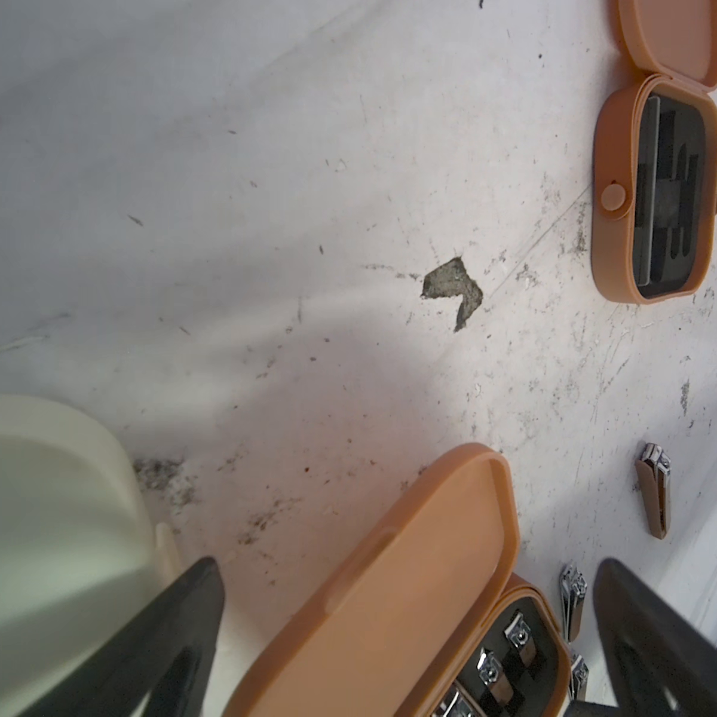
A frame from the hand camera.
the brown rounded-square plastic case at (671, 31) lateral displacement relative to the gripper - right: 13.9 cm
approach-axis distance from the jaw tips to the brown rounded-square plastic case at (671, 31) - 20.5 cm
